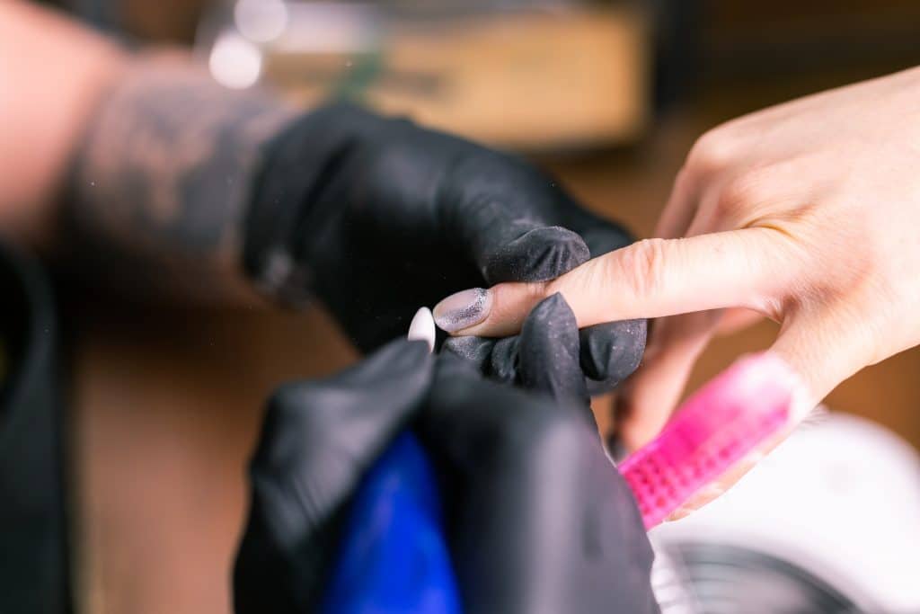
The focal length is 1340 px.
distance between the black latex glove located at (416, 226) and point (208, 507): 15 centimeters.
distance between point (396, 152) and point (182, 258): 19 centimeters.
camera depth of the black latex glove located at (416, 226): 43 centimeters.
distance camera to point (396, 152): 46 centimeters.
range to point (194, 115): 60 centimeters.
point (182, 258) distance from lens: 62 centimeters.
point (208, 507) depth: 51 centimeters.
